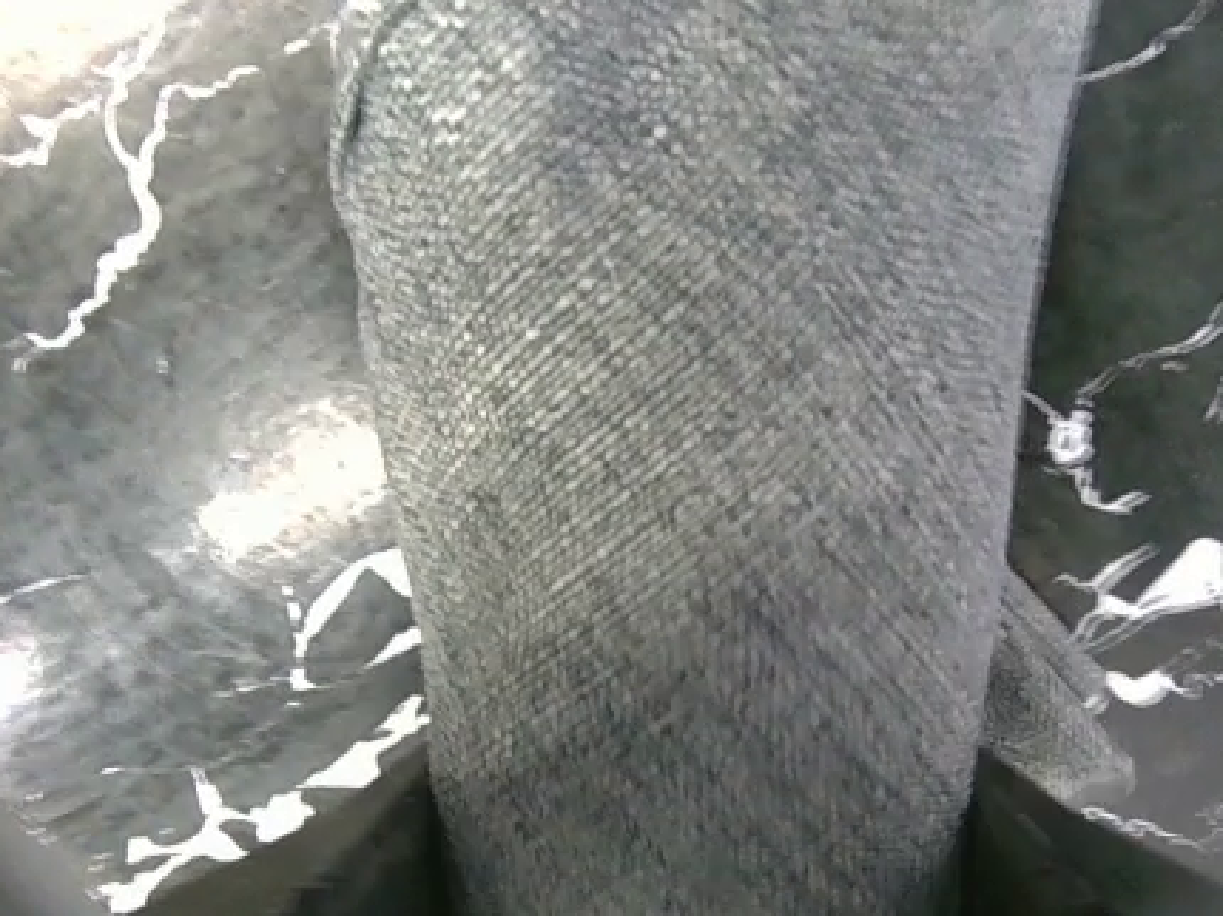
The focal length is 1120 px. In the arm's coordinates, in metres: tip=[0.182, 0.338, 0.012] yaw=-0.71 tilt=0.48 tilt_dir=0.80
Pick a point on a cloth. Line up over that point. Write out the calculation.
Cloth: at (698, 174)
Spot straight below the gripper: (692, 743)
Gap right in the image ≈ 0.000 m
Gap up in the image ≈ 0.072 m
Image right, in the arm's axes = (cos(yaw), sin(yaw)) = (cos(-0.71), sin(-0.71)) = (0.758, -0.652)
Image up, in the arm's axes = (-sin(yaw), cos(yaw)) = (0.652, 0.758)
Move = gap right × image right + gap up × image up = 0.000 × (0.758, -0.652) + 0.072 × (0.652, 0.758) = (0.047, 0.055) m
Target = tip + move = (0.182, 0.338) + (0.047, 0.055) = (0.229, 0.393) m
Length of the move = √(0.047² + 0.055²) = 0.072 m
Lined up already (within 0.02 m)? 0.072 ≥ 0.02, so no
